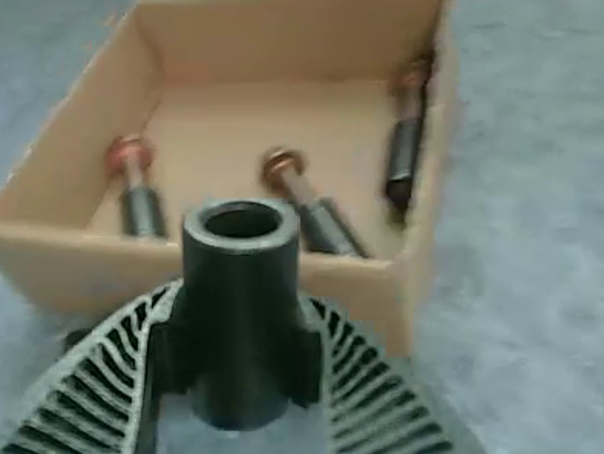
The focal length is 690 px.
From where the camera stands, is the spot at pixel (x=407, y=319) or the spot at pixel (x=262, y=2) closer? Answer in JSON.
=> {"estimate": "spot at pixel (x=407, y=319)"}
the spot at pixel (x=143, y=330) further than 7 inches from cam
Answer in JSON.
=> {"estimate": false}
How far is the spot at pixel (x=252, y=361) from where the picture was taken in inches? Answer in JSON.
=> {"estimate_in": 4.5}
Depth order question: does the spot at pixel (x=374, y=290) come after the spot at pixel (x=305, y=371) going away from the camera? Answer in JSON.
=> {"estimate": true}
